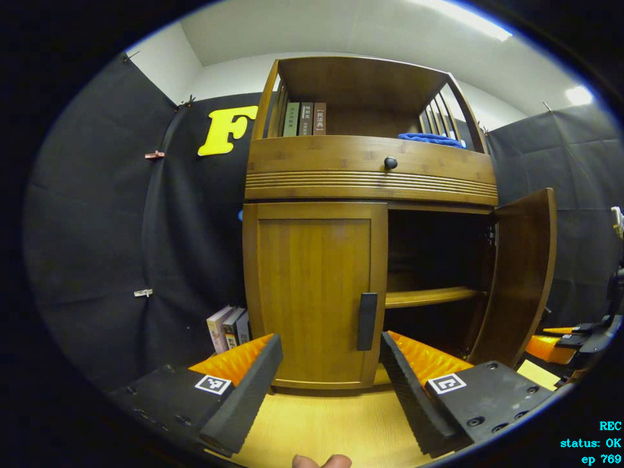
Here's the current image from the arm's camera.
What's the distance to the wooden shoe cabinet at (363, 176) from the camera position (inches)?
Approx. 14.5 in.
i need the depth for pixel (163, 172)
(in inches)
Approx. 31.0 in.
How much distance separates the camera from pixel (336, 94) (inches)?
Approx. 25.5 in.
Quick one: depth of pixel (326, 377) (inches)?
Approx. 15.7 in.
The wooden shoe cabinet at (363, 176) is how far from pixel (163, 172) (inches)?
Approx. 37.7 in.
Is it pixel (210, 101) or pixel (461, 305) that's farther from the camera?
Pixel (210, 101).
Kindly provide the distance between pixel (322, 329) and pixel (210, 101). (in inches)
Approx. 51.2 in.
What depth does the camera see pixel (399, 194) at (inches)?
Approx. 14.1 in.
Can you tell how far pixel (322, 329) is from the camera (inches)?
Approx. 15.3 in.
